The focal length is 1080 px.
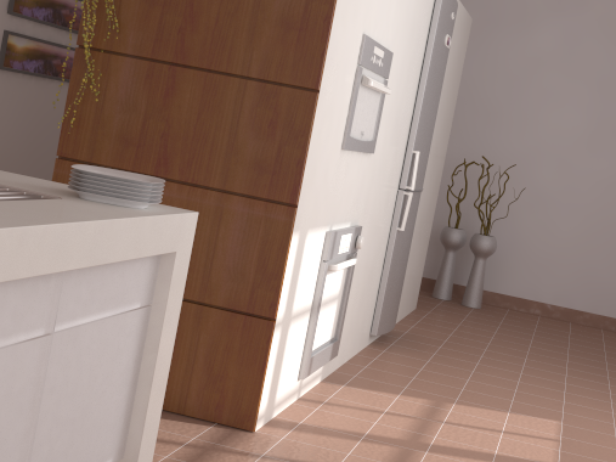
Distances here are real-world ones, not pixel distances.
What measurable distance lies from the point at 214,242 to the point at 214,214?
3.8 inches

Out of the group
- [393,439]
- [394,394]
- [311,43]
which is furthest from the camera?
[394,394]

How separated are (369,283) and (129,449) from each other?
106 inches

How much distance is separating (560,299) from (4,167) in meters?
4.11

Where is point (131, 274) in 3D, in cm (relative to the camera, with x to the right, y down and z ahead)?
(-42, 10, 263)

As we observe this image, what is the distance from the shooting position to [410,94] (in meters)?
5.42

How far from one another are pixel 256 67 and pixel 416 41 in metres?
1.75

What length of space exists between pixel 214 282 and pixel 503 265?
15.7ft

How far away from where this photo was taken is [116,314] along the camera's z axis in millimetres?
2616

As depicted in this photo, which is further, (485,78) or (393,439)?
(485,78)

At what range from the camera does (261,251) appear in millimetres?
3748

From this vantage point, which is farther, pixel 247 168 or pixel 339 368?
pixel 339 368

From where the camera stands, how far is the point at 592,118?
7.98 metres

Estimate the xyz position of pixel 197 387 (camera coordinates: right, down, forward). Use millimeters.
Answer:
(-381, 543, 3828)

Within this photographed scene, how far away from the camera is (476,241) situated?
308 inches

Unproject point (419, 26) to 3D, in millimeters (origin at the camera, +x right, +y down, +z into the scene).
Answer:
(554, -1016, 5289)

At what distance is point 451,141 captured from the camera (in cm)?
826

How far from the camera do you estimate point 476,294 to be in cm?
787

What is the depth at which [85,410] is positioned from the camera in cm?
255

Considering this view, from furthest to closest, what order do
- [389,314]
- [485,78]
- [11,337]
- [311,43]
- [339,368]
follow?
[485,78] > [389,314] > [339,368] > [311,43] > [11,337]

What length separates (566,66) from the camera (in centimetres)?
801

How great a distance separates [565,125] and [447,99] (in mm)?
1657
